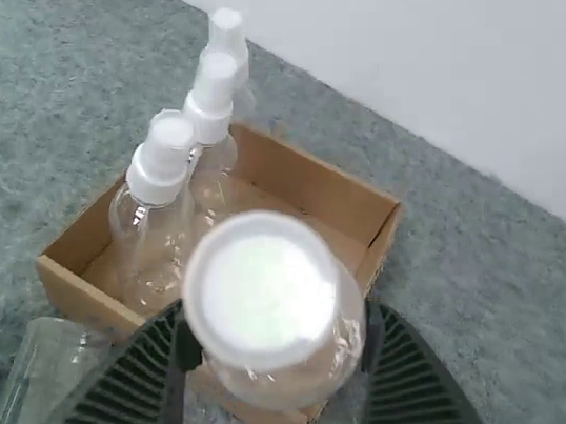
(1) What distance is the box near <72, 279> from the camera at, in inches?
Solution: Maybe 9.8 in.
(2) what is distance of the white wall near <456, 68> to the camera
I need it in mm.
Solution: Somewhere near 401 mm.
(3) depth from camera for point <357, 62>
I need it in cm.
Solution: Point <357, 62> sits about 44.8 cm away.
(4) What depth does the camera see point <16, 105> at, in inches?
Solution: The camera is 14.2 in from point <16, 105>.
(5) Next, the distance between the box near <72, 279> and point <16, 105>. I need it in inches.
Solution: 7.3 in or so.
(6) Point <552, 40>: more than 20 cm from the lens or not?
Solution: Yes.
